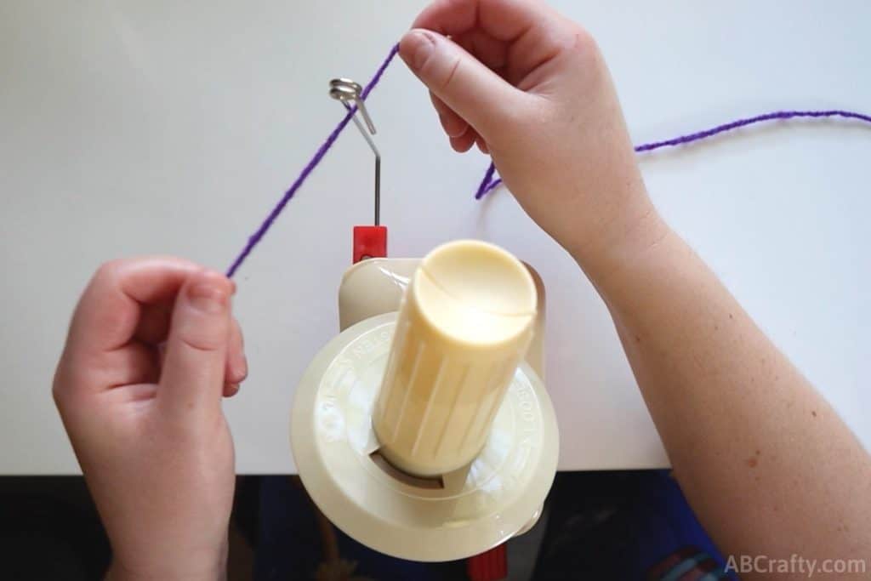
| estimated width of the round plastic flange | 0.107 metres |
